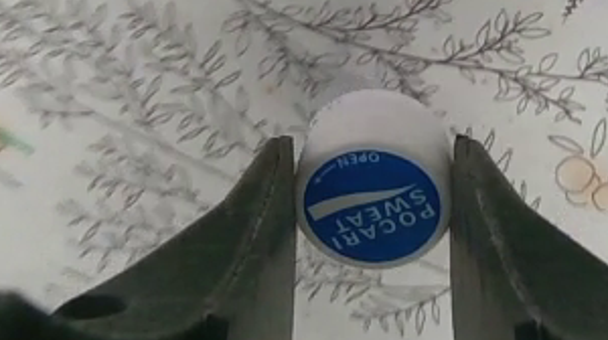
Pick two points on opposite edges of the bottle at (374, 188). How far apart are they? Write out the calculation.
Actual size ≈ 3.3 cm
Endpoints: (374, 90), (374, 268)
Apparent size = 268 - 90 = 178 px
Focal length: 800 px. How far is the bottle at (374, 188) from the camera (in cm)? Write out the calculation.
Depth = focal length · actual size / apparent size = 800 · 3.3 / 178 = 14.8 cm
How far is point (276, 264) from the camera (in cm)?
10.0
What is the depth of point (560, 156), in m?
0.183
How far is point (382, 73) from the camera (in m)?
0.177
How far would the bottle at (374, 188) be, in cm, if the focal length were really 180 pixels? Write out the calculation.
Depth = focal length · actual size / apparent size = 180 · 3.3 / 178 = 3.3 cm
